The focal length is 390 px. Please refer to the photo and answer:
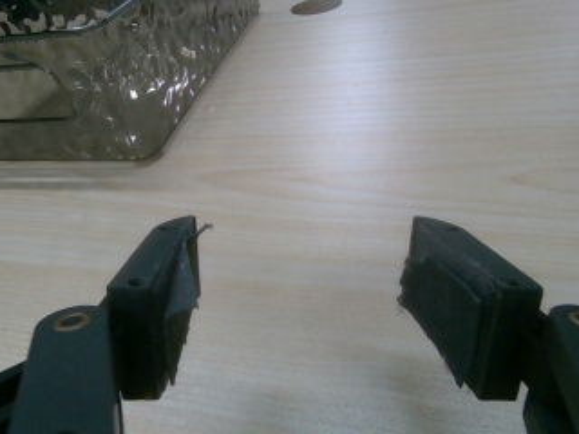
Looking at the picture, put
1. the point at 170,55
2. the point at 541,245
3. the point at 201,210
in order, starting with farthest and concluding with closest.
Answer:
the point at 170,55 > the point at 201,210 > the point at 541,245

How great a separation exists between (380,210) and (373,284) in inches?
1.76

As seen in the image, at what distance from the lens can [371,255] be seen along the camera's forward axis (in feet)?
0.587

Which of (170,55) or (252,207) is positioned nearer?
(252,207)

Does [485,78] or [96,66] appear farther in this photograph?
[485,78]

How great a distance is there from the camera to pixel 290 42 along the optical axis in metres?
0.353

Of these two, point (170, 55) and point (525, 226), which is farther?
point (170, 55)

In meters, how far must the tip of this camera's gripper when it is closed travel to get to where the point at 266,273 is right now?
0.070

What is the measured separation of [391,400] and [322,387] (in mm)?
24

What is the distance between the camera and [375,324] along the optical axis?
15.6 cm

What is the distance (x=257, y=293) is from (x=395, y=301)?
0.189 ft

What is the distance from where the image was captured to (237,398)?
0.466ft

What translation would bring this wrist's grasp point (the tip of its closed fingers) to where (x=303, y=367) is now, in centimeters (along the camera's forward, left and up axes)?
(3.4, -0.3, -5.0)

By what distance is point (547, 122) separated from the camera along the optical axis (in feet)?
0.752

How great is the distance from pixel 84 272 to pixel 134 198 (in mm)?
55

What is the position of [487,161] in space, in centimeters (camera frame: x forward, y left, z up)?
(21.3, -10.4, 2.9)

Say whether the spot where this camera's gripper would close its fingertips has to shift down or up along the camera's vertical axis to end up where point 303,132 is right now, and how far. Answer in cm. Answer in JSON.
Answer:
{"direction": "up", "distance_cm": 6.0}

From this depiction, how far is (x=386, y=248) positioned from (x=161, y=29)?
0.667 feet

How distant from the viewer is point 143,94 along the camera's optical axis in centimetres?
24.1

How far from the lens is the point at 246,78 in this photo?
318 millimetres

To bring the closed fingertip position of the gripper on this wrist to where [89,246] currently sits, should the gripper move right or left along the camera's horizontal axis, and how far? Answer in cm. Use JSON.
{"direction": "left", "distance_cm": 10.9}

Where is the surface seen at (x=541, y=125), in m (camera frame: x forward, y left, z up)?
(0.228, -0.141, 0.051)

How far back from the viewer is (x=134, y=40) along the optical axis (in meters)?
0.229

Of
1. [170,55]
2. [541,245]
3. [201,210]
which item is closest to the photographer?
[541,245]

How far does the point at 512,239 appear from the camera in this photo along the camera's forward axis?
6.94 inches

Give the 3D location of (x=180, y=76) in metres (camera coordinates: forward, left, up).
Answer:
(0.280, 0.080, 0.102)

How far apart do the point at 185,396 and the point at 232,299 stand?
1.71 inches
